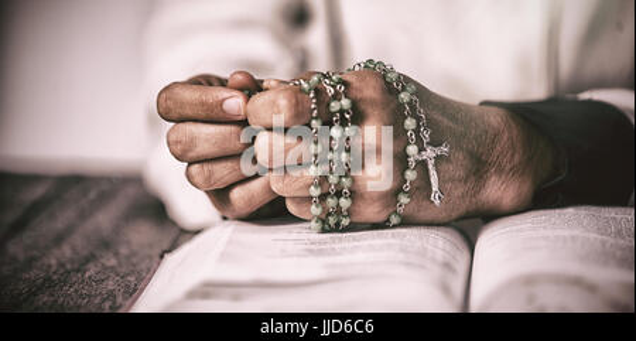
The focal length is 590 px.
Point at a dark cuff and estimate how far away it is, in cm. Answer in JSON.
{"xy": [583, 150], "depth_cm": 34.7}
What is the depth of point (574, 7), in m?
0.419
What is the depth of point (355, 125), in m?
0.284
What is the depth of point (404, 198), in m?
0.296
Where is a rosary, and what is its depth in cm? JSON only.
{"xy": [344, 146], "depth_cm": 28.3}
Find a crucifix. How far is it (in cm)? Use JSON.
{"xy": [431, 167], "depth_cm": 30.0}
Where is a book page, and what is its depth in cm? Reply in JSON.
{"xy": [313, 269], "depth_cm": 27.2}
